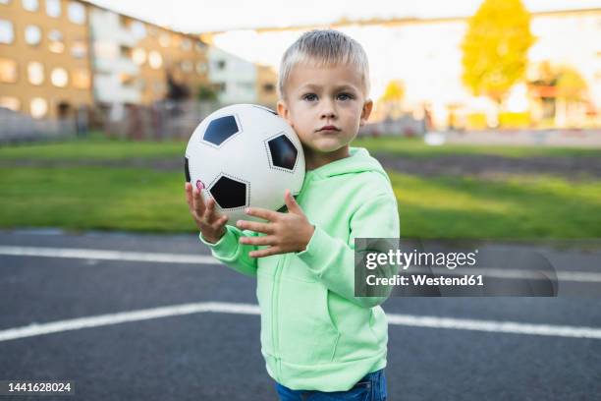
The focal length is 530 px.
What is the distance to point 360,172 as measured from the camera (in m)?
1.66

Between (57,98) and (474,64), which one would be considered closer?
(57,98)

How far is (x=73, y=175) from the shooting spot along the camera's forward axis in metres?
13.2

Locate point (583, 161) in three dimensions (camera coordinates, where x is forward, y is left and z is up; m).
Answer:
(16.27, -8.71, 1.19)

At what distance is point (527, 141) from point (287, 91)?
96.5 feet

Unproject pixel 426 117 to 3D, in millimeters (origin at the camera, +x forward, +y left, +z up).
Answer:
(38406, -9158, 6022)

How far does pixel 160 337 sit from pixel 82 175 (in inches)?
410

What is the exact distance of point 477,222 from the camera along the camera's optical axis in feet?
24.6

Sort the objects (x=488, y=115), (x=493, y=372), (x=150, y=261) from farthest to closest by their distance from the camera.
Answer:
(x=488, y=115) → (x=150, y=261) → (x=493, y=372)

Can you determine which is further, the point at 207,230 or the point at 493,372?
the point at 493,372

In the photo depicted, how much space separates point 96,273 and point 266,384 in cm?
285

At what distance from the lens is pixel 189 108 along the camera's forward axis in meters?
35.3

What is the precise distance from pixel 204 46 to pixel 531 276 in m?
65.3

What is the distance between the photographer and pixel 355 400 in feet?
5.49

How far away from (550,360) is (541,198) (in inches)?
260

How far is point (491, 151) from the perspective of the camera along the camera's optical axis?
69.2 feet

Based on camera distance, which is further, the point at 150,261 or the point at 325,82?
the point at 150,261

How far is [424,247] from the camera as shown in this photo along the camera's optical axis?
5762mm

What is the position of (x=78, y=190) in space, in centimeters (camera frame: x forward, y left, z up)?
(1065, 448, 21)

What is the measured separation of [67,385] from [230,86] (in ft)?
213

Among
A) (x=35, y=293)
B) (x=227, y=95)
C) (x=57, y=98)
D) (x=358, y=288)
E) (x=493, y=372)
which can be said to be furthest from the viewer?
(x=227, y=95)

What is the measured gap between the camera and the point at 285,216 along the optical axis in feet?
4.81

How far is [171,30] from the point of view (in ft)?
192
